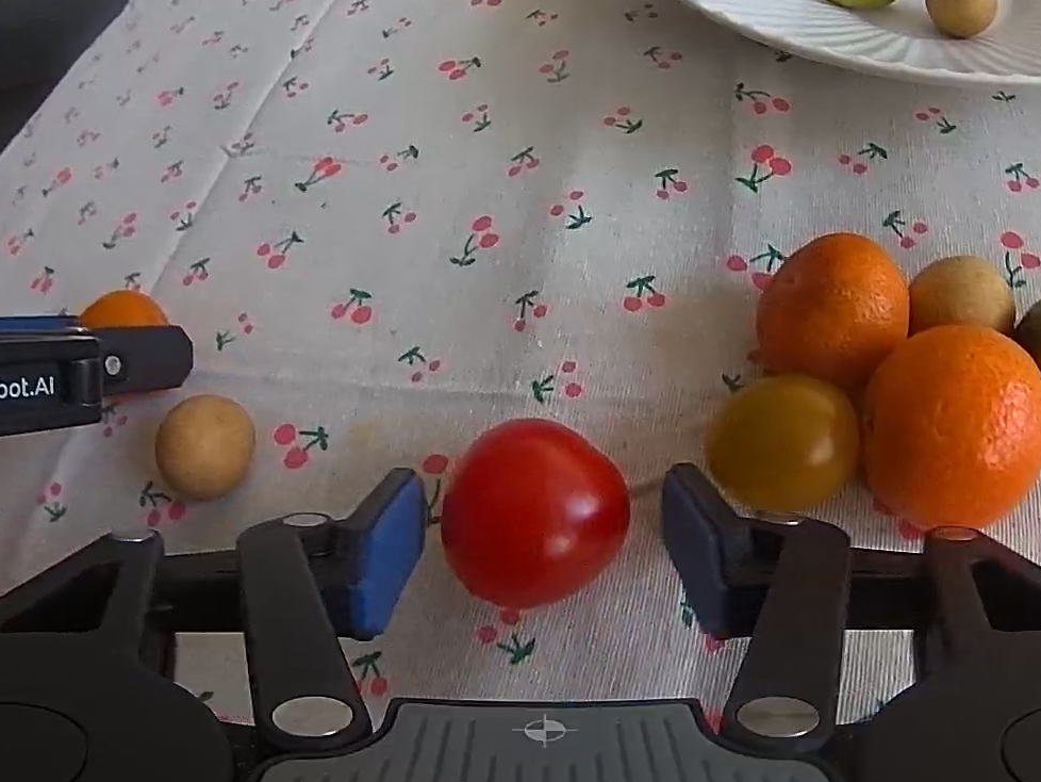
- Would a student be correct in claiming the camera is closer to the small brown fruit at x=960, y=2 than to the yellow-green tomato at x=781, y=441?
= no
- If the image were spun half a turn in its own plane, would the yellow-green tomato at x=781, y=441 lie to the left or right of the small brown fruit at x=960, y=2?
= right
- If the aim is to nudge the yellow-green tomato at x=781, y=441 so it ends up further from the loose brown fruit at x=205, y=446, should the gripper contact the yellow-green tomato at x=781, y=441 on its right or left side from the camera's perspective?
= left
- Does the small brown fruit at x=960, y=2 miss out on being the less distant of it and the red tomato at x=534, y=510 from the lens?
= yes
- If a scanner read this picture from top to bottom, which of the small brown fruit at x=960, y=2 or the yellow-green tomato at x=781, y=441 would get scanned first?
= the small brown fruit
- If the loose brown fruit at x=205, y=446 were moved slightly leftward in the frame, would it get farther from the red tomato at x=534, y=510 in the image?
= yes
